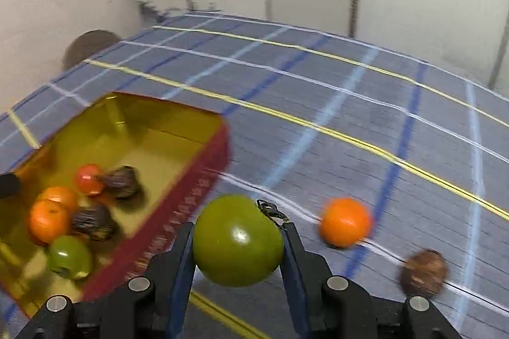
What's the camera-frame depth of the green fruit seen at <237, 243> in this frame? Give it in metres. 0.092 m
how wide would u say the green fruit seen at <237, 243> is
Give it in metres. 0.034 m
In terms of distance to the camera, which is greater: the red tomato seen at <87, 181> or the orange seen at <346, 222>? the red tomato
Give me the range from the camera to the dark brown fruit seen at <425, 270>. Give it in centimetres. 15.3 cm
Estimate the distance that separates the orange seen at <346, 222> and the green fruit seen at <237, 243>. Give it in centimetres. 12.3 cm
